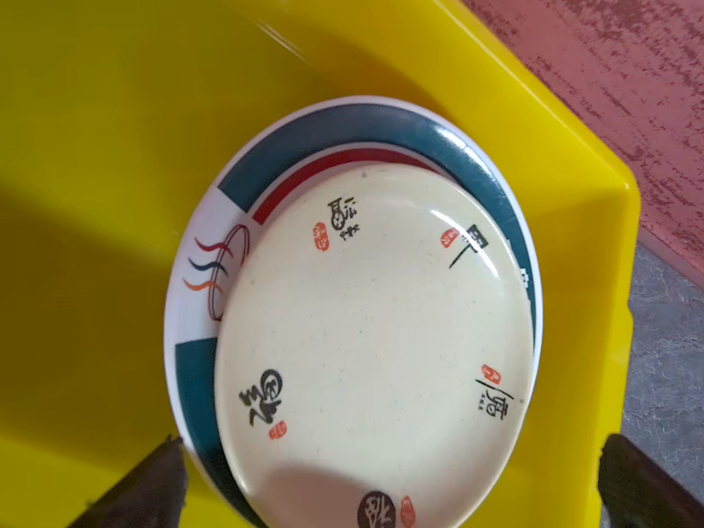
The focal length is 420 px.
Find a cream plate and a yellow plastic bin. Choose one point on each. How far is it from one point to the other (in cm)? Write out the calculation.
Cream plate: pixel (377, 362), depth ≈ 18.3 cm
Yellow plastic bin: pixel (57, 109), depth ≈ 19.0 cm
Offset in the image plane ≈ 17.8 cm
Depth offset = 19.0 − 18.3 = 0.7 cm
Straight-line distance = √(offset in the image plane² + depth offset²) = √(17.8² + 0.7²) = 17.8 cm
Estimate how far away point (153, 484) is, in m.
0.082
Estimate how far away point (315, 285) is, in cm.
17.4
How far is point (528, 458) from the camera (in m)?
0.222
